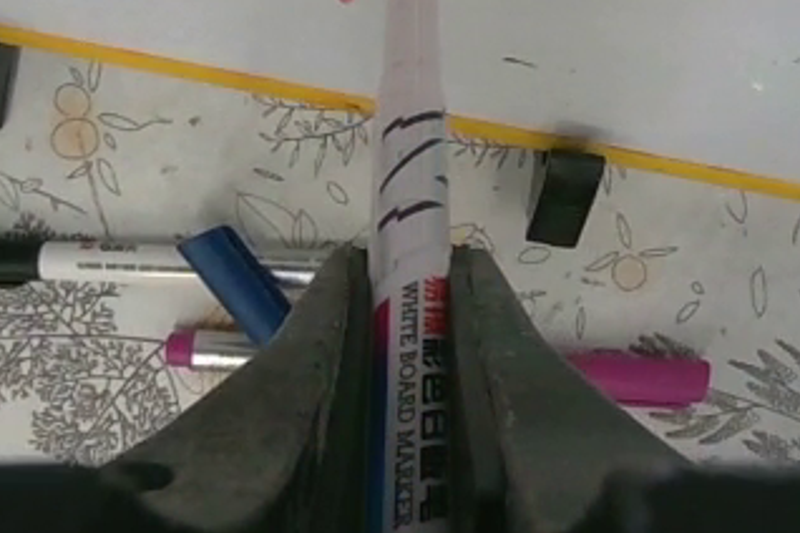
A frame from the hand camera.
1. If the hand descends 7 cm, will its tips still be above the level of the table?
Yes.
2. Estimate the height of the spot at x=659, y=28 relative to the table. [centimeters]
Around 5.5 cm.
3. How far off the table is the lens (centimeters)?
Around 28.6 cm.
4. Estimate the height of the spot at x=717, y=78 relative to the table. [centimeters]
Around 4.8 cm.
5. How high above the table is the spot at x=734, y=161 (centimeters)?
Around 2.7 cm.
